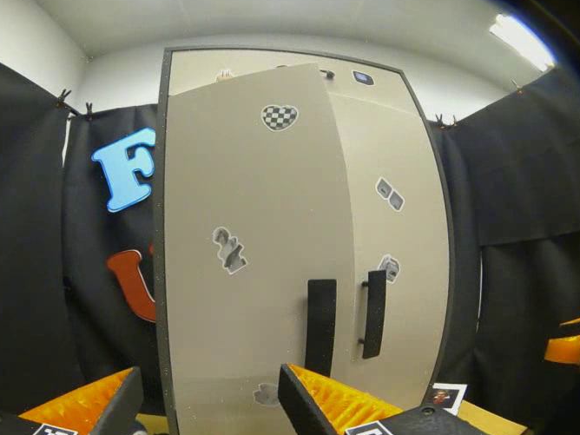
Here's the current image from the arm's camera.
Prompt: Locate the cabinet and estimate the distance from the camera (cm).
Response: x=302, y=270, 36.1 cm

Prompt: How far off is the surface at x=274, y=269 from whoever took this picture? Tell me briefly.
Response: The surface at x=274, y=269 sits about 36.0 cm away.

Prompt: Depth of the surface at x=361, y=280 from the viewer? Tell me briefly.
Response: 40.2 cm.

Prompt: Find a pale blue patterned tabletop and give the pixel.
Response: No pale blue patterned tabletop in view, so I can't say.

